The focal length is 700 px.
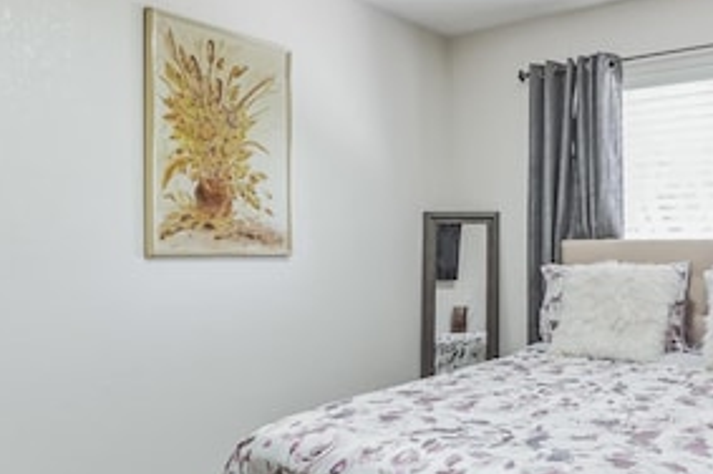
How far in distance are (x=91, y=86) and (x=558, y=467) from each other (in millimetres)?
2117

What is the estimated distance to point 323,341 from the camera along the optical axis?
139 inches

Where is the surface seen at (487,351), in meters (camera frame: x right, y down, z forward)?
(0.76, 0.64, 3.88)

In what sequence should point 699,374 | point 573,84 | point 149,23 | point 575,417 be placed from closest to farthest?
point 575,417 → point 699,374 → point 149,23 → point 573,84

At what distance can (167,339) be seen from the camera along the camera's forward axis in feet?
9.81

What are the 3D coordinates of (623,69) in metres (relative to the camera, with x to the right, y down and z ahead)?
(1.39, -0.87, 3.36)

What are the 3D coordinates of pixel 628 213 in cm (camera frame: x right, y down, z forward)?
(141, -12, 337)

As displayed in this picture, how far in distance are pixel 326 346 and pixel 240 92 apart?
127 cm

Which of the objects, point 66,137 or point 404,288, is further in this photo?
point 404,288

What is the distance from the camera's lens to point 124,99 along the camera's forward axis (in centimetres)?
284

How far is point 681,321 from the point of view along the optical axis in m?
2.77

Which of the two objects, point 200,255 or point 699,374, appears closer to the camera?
point 699,374

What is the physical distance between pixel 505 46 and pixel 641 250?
1.51 metres

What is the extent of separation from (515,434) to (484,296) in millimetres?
2135

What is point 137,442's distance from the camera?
9.57ft

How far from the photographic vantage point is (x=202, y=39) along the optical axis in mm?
3032

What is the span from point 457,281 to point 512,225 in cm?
44

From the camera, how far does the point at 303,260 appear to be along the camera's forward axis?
3442 mm

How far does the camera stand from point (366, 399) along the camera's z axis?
225 centimetres

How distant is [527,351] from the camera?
10.1 feet

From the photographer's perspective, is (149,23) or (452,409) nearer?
(452,409)

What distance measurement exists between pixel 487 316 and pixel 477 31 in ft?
5.51

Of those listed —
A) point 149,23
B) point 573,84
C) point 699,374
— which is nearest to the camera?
point 699,374
